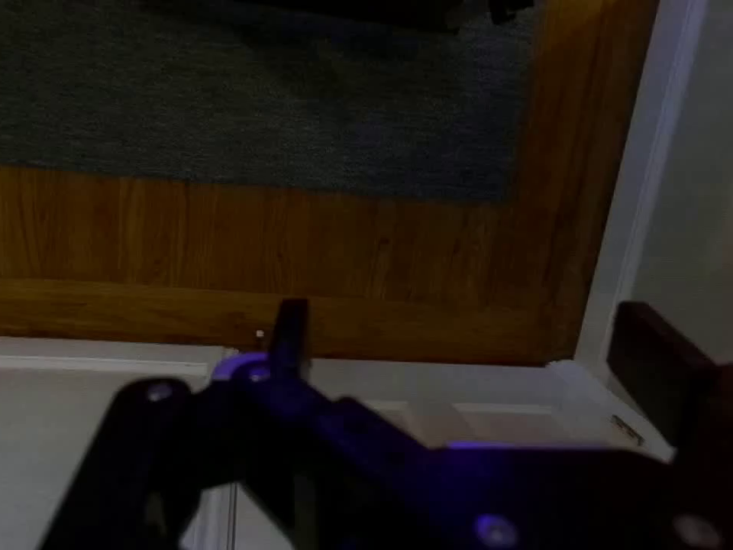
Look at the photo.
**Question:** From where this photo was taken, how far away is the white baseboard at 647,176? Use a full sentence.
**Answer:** Relative to the camera, the white baseboard at 647,176 sits at a depth of 1.32 m.

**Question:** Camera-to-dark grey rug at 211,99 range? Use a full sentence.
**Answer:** In this image, the depth of the dark grey rug at 211,99 is roughly 1.18 m.

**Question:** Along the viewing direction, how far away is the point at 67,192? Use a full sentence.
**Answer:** The point at 67,192 lies at roughly 1.19 m from the camera.

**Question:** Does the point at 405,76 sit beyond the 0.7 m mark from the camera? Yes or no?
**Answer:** yes

